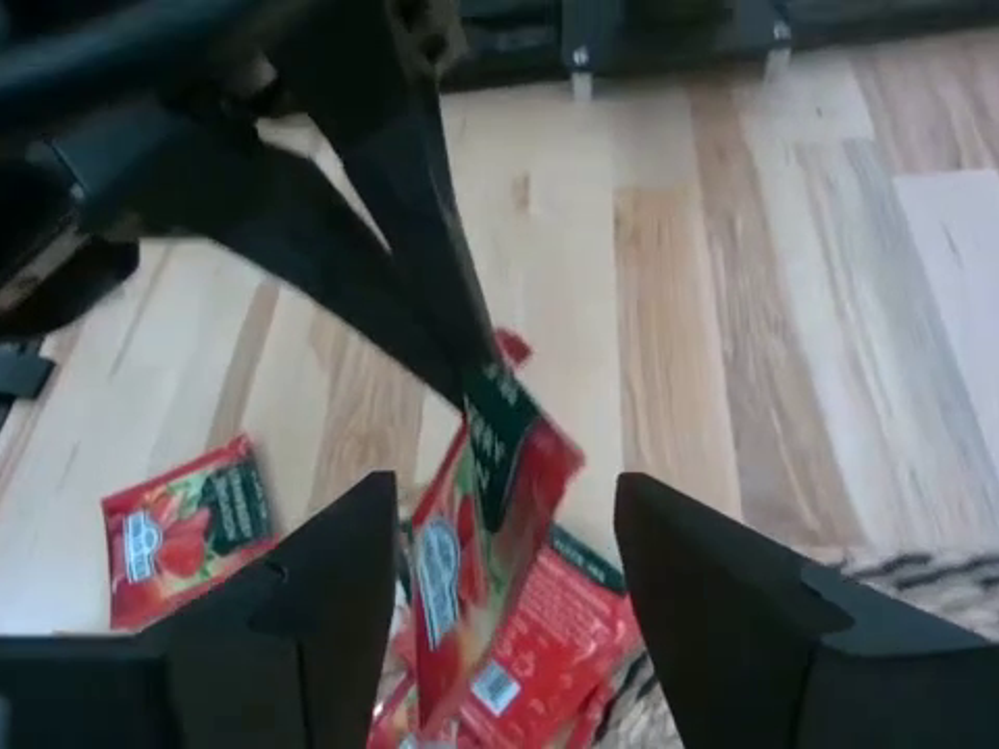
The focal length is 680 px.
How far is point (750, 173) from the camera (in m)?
0.342
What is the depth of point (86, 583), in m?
0.296
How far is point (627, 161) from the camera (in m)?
0.365
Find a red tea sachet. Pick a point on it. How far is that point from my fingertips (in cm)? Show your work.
Where the fingertips would meet: pixel (510, 496), depth ≈ 10.9 cm
Red tea sachet: pixel (184, 521), depth ≈ 29.7 cm
Ahead = object depth − fingertip depth = 29.7 − 10.9 = 18.8 cm
Right of the fingertips ≈ -12.5 cm
Down from the fingertips ≈ 4.3 cm
Total distance = √(ahead² + right² + down²) = √(18.8² + (-12.5)² + 4.3²) = 23.0 cm
